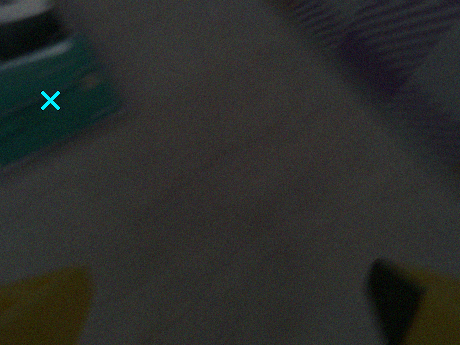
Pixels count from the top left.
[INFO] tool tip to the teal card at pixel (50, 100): 7.0in
